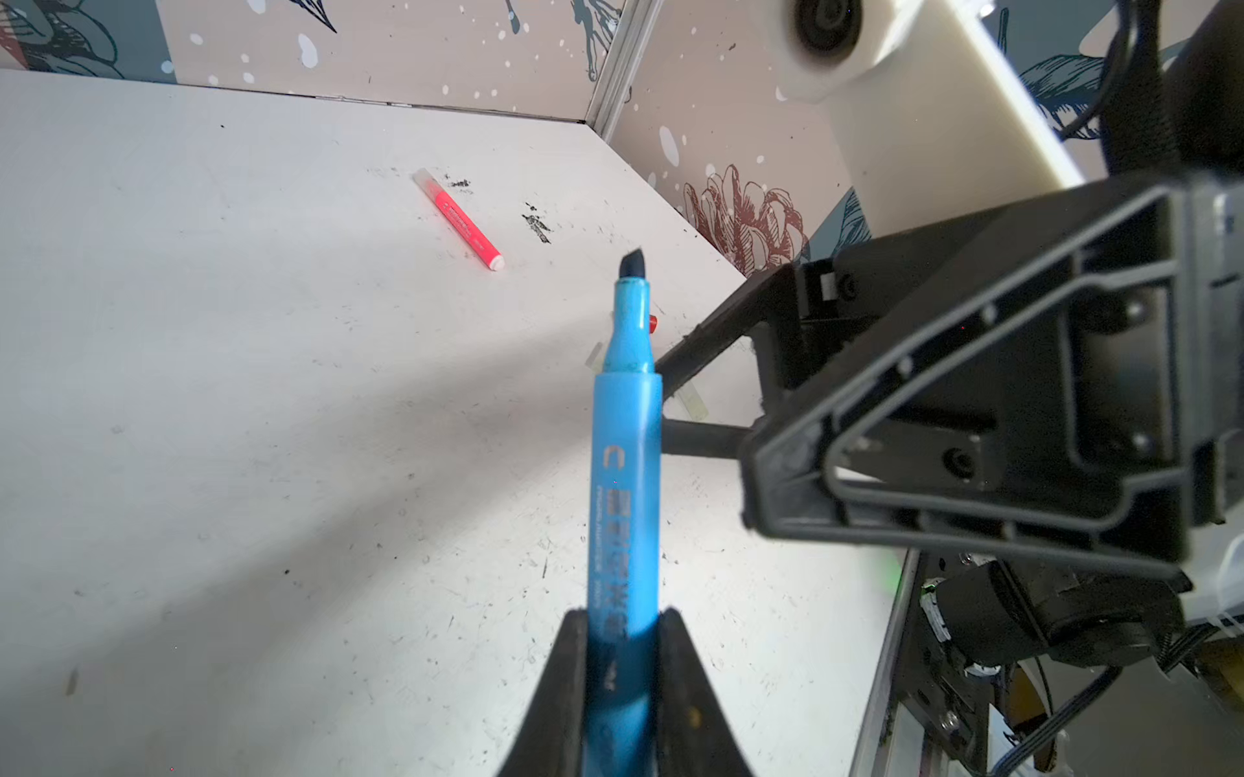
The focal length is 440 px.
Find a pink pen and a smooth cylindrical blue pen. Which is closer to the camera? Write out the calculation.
Pink pen: at (438, 195), depth ≈ 42.7 cm
Smooth cylindrical blue pen: at (624, 522), depth ≈ 7.8 cm
Comparison: 7.8 < 42.7
Closer: smooth cylindrical blue pen
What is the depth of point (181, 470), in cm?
21.6
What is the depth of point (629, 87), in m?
0.750
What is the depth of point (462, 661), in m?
0.219
